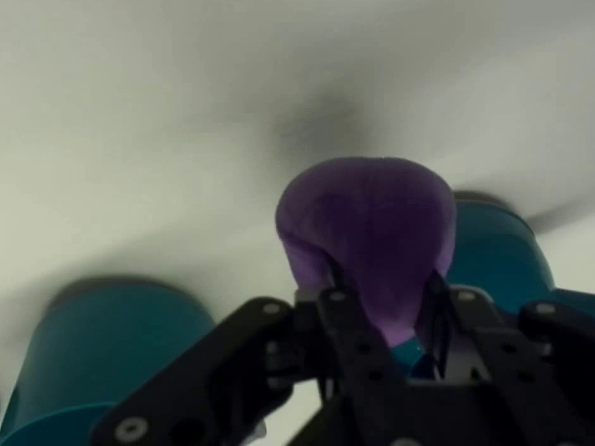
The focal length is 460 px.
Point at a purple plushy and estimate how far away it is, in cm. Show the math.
Pixel: (366, 207)
Edge pixels: (284, 190), (432, 269)
Size in pixels = √((432 - 284)² + (269 - 190)²) = 168 px
Actual size ≈ 5.7 cm
Depth = focal length × actual size / size in pixels = 460 × 5.7 / 168 = 15.6 cm
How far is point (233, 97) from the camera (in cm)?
20.3
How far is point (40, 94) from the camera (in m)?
0.189
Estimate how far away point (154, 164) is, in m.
0.218
